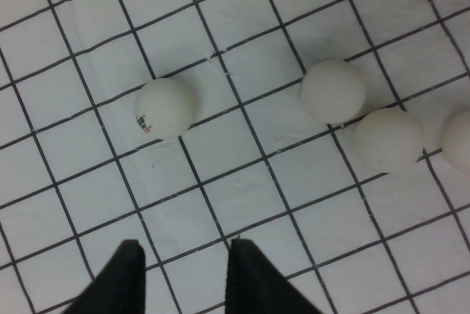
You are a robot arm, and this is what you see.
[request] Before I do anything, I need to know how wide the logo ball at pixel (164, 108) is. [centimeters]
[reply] About 4.1 cm.
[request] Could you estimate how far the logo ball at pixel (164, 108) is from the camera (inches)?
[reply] About 11.3 in.
